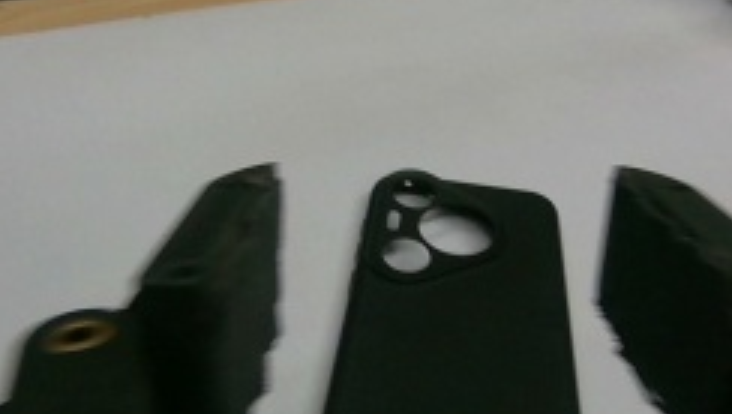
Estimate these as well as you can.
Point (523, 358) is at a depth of 0.210 m.
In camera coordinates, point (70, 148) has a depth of 0.293 m.
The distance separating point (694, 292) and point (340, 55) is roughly 0.312 m.
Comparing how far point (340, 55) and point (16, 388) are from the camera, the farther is point (340, 55).
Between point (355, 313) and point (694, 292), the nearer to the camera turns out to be point (694, 292).
